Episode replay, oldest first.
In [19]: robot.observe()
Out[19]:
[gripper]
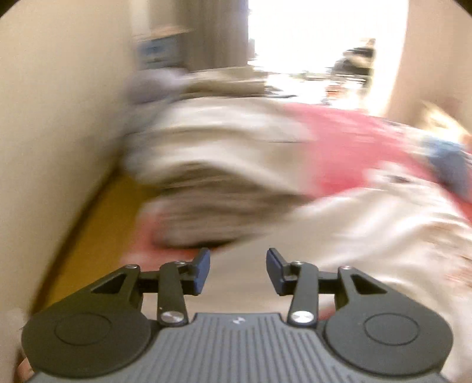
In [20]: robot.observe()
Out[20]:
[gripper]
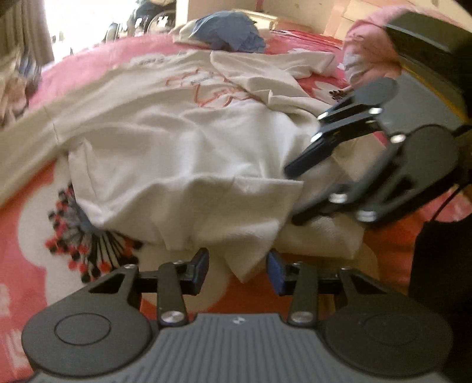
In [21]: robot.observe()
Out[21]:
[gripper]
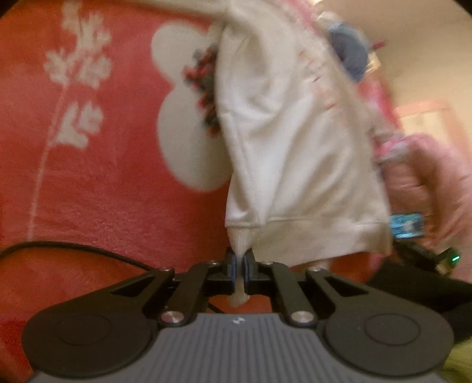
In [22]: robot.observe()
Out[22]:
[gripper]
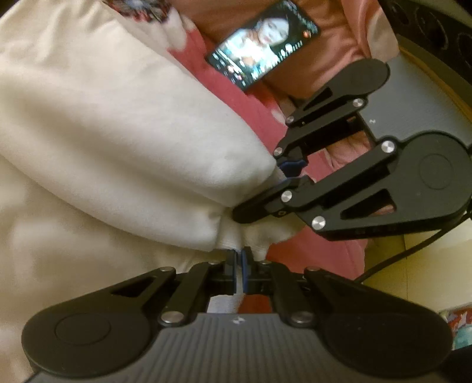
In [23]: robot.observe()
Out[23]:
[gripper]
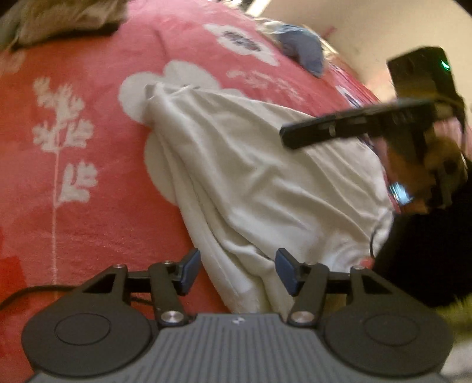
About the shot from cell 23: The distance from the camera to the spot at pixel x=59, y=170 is 5.8 in.
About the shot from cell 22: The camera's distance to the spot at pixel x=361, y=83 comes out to 3.8 in.
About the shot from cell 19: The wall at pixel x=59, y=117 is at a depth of 28.7 in.
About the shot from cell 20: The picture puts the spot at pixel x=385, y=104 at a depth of 4.3 in.
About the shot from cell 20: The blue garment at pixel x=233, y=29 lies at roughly 20.9 in from the camera.
